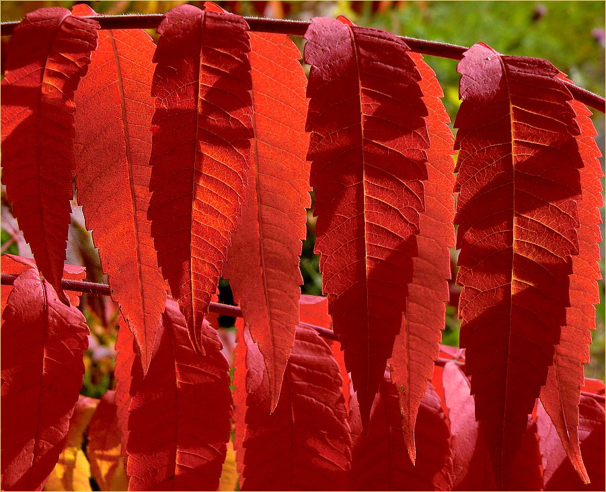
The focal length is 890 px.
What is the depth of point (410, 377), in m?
0.214
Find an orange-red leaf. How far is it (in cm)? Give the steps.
Pixel: (428, 265)
Edge pixels: (411, 460), (422, 56)
Size in the image = √((422 - 411)² + (460 - 56)²) = 404 px
True size ≈ 9.8 cm
Distance = focal length × true size / size in the image = 890 × 9.8 / 404 = 21.6 cm
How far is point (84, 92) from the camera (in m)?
0.217
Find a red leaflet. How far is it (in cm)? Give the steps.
Pixel: (512, 235)
Edge pixels: (506, 484), (516, 57)
Size in the image = √((516 - 506)² + (484 - 57)²) = 427 px
True size ≈ 9.7 cm
Distance = focal length × true size / size in the image = 890 × 9.7 / 427 = 20.2 cm
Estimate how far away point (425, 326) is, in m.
0.215
